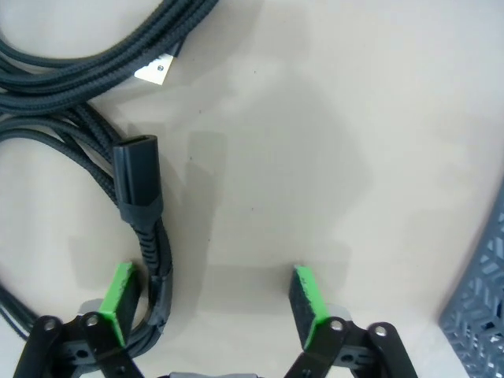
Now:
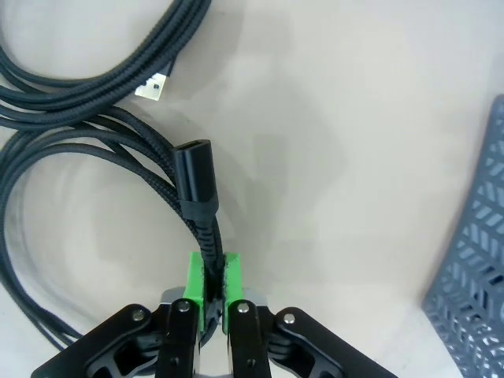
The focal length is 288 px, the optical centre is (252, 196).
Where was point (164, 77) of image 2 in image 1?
[171, 58]
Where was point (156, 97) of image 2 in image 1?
[159, 80]
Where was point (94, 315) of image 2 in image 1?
hidden
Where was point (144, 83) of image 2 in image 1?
[146, 64]
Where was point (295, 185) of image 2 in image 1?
[320, 193]
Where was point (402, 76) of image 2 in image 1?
[439, 75]
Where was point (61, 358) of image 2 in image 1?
on the gripper
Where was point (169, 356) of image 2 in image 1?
on the gripper
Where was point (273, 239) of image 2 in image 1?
[291, 254]
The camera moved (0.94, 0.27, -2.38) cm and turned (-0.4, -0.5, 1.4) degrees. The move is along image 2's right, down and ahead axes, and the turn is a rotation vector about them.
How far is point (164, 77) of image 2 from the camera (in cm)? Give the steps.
In image 1: (171, 58)
Lens distortion: too large to triangulate
Depth ≈ 11.9 cm
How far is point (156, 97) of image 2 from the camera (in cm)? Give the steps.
In image 1: (159, 80)
Lens distortion: too large to triangulate
Depth ≈ 12.3 cm
